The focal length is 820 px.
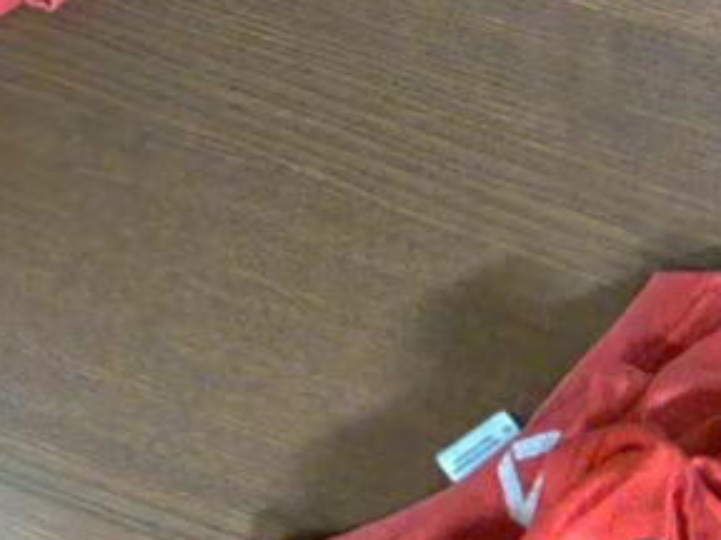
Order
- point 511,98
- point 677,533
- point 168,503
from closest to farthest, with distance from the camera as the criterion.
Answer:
1. point 677,533
2. point 168,503
3. point 511,98

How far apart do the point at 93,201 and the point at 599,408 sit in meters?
0.21

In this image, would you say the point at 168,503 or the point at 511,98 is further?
the point at 511,98

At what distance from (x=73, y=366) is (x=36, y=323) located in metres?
0.03

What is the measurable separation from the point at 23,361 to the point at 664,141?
0.28 meters

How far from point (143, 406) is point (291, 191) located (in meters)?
0.11

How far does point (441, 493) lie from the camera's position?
324 mm

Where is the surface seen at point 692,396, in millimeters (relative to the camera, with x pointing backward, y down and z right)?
(-295, 43, 111)

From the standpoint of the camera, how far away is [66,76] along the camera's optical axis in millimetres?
343

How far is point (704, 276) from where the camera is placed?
1.059ft

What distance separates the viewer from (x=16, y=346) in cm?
33.0

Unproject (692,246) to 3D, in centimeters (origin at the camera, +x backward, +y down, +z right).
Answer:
(-34.4, -0.9, 12.8)

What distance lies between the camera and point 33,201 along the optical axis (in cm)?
33.7

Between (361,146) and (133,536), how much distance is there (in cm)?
18.8

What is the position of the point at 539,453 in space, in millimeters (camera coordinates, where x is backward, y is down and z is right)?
(-310, 68, 64)

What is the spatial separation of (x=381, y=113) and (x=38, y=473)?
209mm

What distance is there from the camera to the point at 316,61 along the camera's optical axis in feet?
1.14

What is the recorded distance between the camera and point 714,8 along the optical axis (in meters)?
0.35

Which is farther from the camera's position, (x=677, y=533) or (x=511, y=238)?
(x=511, y=238)

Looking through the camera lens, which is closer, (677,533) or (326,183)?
(677,533)

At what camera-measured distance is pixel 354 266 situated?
33.9cm

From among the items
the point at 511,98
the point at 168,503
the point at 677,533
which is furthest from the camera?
the point at 511,98

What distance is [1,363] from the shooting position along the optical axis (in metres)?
0.33
